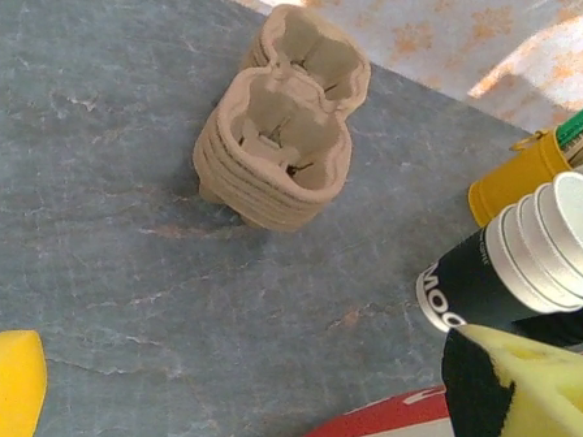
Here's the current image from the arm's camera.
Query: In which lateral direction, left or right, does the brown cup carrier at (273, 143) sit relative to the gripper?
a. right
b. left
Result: a
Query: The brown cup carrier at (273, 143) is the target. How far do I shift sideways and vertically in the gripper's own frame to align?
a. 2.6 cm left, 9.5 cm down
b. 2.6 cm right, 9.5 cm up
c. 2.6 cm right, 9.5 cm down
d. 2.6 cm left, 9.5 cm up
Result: c
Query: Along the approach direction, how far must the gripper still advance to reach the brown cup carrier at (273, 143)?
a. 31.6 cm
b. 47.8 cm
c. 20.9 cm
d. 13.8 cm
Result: a
